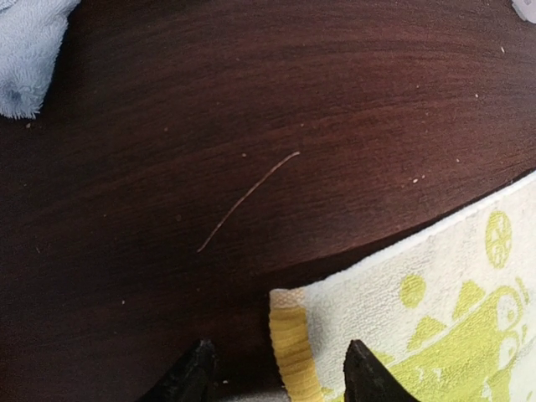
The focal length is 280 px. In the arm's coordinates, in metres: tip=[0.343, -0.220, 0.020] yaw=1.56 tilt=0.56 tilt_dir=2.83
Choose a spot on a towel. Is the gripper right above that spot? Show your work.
Towel: at (440, 305)
Where the gripper would land: (273, 346)
Offset right in the picture ≈ 0.084 m
Offset up in the picture ≈ 0.009 m
Picture right, in the arm's axes = (cos(yaw), sin(yaw)) = (cos(1.56), sin(1.56)) = (0.011, 1.000)
Picture up, in the arm's axes = (-sin(yaw), cos(yaw)) = (-1.000, 0.011)
Move = offset right × picture right + offset up × picture up = 0.084 × (0.011, 1.000) + 0.009 × (-1.000, 0.011) = (-0.008, 0.084) m
Goal = tip + move = (0.343, -0.220) + (-0.008, 0.084) = (0.335, -0.136) m
Distance to move = √((-0.008)² + 0.084²) = 0.084 m
Lined up (within 0.02 m)? 0.084 ≥ 0.02, so no
